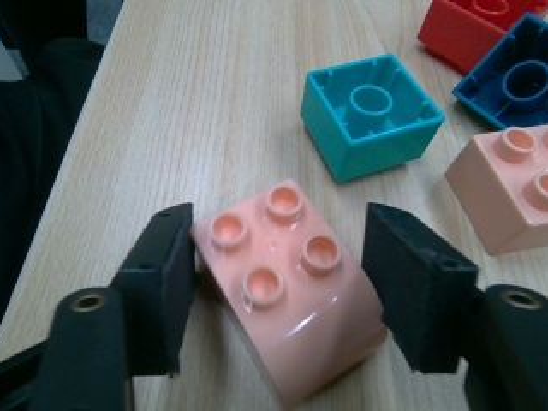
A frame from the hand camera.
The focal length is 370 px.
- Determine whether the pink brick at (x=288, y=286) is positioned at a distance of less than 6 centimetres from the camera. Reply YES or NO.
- NO
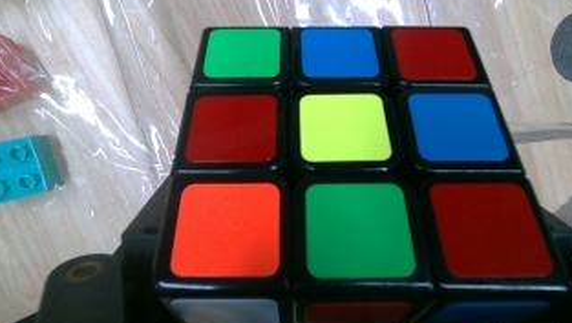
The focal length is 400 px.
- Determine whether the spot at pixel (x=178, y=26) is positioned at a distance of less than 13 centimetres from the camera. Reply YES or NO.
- NO
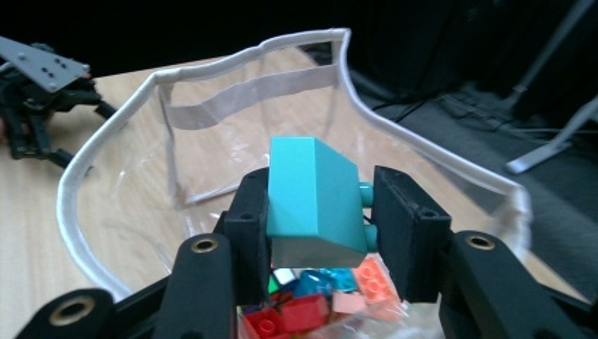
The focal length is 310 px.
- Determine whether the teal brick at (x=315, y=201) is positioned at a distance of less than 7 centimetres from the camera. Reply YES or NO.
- NO
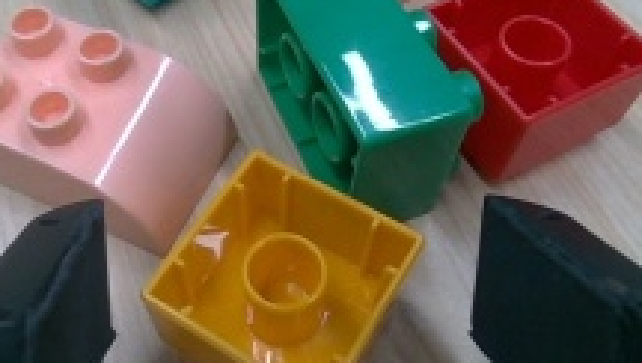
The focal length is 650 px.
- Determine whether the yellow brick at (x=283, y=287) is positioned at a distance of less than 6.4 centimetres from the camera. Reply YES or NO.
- NO
